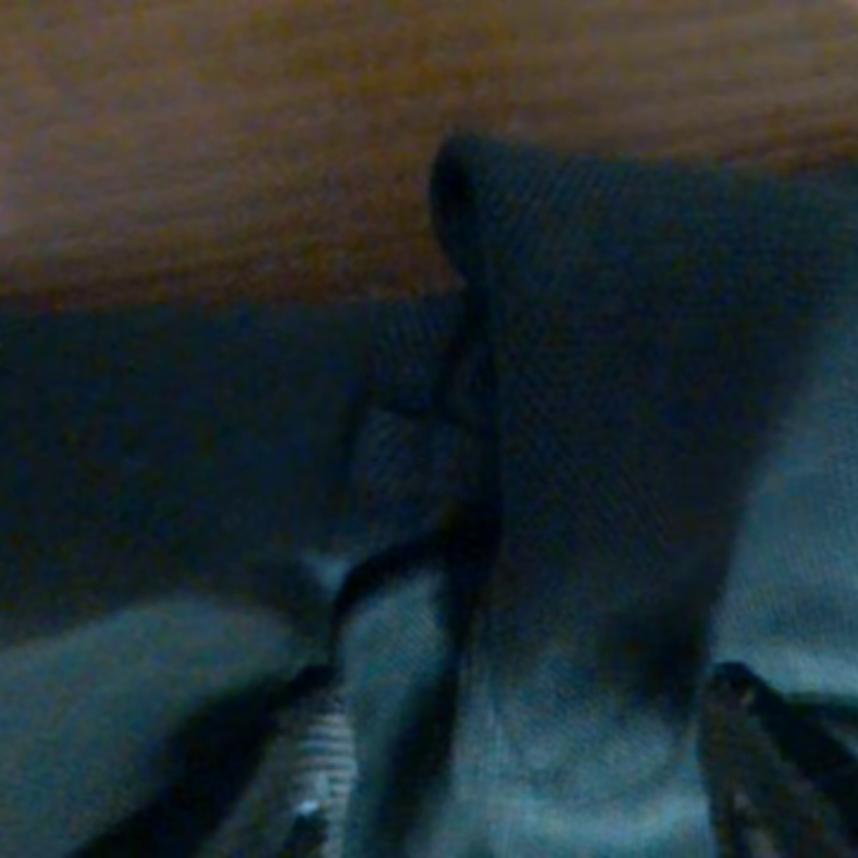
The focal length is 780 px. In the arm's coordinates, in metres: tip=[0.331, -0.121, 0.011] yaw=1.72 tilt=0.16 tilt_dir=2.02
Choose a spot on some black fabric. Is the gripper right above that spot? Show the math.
Black fabric: pixel (830, 430)
Spot straight below the gripper: (515, 693)
Offset right in the picture ≈ 0.039 m
Offset up in the picture ≈ 0.032 m
Picture right, in the arm's axes = (cos(yaw), sin(yaw)) = (cos(1.72), sin(1.72)) = (-0.149, 0.989)
Picture up, in the arm's axes = (-sin(yaw), cos(yaw)) = (-0.989, -0.149)
Move = offset right * picture right + offset up * picture up = 0.039 * (-0.149, 0.989) + 0.032 * (-0.989, -0.149) = (-0.037, 0.034) m
New position = tip + move = (0.331, -0.121) + (-0.037, 0.034) = (0.294, -0.087) m
Distance to move = sqrt((-0.037)^2 + 0.034^2) = 0.050 m
Lined up (within 0.02 m)? 0.050 >= 0.02, so no
